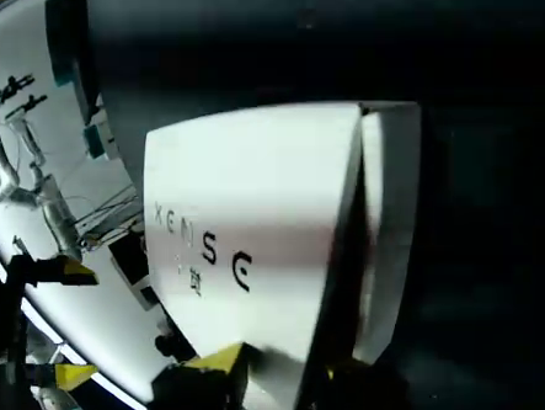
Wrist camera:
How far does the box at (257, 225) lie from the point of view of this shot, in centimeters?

about 9.2 centimeters

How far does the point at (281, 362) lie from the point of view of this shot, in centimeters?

about 8.9 centimeters

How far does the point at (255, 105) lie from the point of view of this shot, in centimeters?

about 14.8 centimeters

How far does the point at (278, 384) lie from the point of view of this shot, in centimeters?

about 9.1 centimeters

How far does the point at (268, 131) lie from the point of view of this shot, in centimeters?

about 8.3 centimeters

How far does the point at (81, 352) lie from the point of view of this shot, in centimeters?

about 230.9 centimeters

